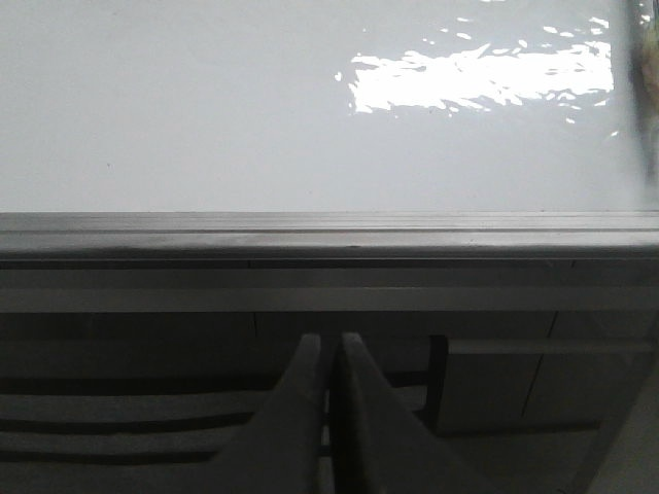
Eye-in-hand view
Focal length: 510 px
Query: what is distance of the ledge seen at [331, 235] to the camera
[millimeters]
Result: 232 millimeters
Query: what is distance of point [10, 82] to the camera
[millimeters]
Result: 243 millimeters
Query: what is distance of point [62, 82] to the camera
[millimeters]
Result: 243 millimeters
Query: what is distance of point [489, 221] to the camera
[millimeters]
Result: 232 millimeters
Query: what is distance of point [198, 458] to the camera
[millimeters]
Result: 359 millimeters
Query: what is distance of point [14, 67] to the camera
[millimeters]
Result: 244 millimeters
